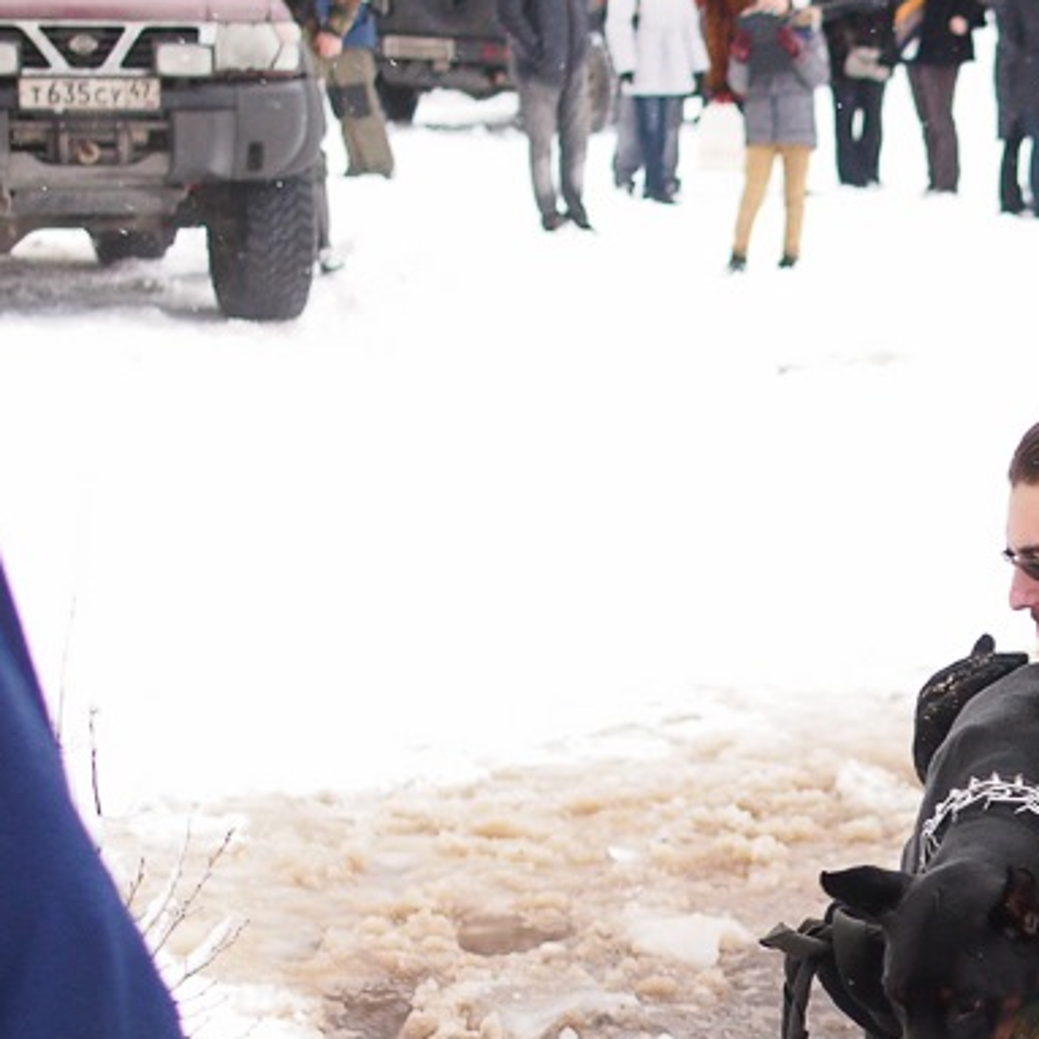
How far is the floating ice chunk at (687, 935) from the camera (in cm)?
759.8
